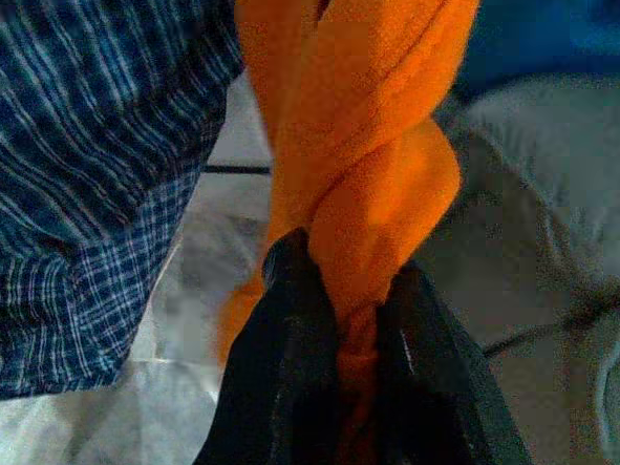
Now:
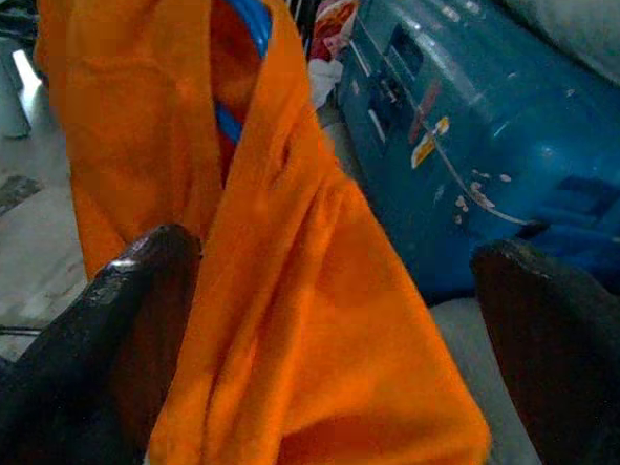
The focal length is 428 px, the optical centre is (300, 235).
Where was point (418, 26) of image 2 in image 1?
out of view
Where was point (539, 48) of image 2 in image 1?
out of view
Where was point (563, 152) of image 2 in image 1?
out of view
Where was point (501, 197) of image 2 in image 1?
out of view
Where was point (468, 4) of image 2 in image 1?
out of view
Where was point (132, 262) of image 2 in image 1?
on the gripper
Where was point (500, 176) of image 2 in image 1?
out of view
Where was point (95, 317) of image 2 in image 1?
on the gripper
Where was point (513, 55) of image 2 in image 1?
out of view
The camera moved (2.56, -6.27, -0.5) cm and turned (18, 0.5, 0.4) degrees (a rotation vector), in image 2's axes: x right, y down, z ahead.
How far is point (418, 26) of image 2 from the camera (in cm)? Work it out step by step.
Match in image 1: out of view, so can't triangulate
Depth by eye ≈ 48.3 cm
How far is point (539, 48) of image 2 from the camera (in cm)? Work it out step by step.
Match in image 1: out of view, so can't triangulate
Depth by eye ≈ 39.4 cm
